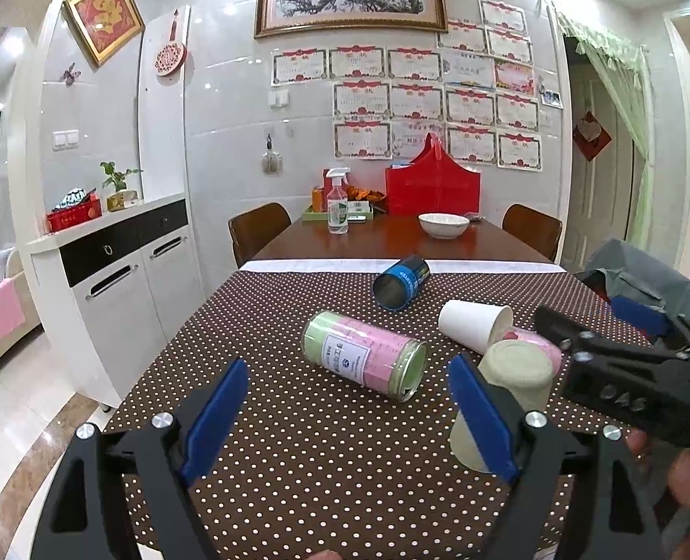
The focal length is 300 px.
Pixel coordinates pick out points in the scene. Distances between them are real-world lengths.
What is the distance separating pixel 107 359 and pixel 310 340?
104.1 centimetres

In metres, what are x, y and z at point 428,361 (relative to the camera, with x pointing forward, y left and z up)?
(0.359, -0.107, -0.104)

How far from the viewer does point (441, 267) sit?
0.661 metres

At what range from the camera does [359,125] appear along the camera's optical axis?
1.285m

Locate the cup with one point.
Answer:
(514,387)

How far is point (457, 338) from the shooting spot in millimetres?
375

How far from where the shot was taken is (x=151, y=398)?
11.04 inches

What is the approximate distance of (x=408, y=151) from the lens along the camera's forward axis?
4.309ft

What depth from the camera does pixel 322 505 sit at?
0.187m

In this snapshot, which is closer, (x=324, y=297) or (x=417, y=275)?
(x=417, y=275)

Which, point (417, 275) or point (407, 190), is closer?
point (417, 275)

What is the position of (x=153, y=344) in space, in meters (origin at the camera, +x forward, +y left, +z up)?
(1.157, 0.890, -0.299)

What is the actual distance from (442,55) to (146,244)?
5.445 feet

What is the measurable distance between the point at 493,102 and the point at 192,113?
1.579m

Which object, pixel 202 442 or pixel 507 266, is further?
pixel 507 266

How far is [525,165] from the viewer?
126.6 cm

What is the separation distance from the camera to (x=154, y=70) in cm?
114.9

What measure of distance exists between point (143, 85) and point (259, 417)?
6.350 ft
